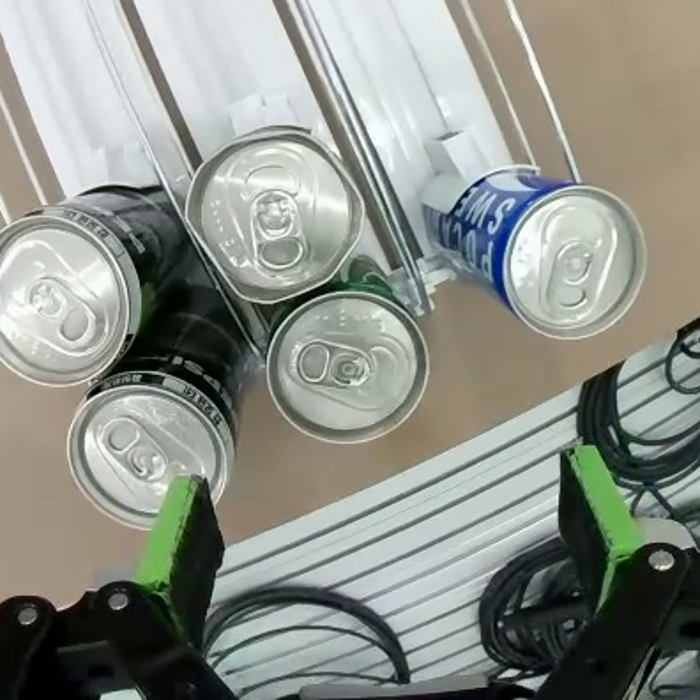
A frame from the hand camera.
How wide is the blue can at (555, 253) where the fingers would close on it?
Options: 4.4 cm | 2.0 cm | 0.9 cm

4.4 cm

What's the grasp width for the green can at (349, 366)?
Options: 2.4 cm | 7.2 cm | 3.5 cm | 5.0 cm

5.0 cm

